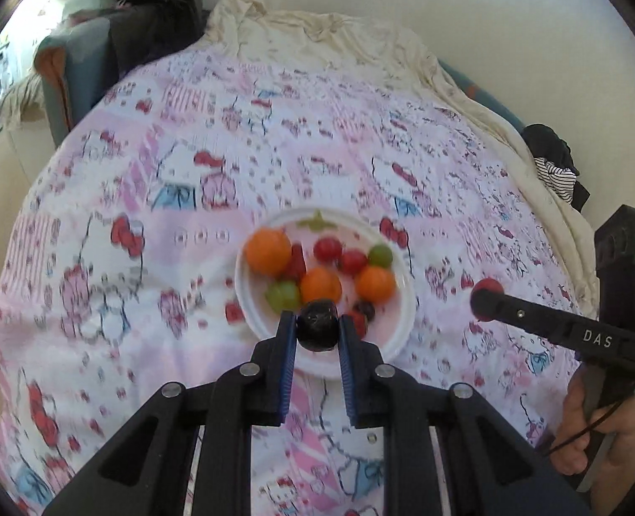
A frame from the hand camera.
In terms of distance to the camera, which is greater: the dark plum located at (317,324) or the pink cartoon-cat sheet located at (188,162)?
The pink cartoon-cat sheet.
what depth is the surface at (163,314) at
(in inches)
8.1 in.
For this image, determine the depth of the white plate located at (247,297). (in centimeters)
22.6 cm.
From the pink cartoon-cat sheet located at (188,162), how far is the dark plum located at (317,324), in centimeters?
28.9 cm.
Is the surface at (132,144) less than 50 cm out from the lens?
Yes.
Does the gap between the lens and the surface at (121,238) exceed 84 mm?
Yes.
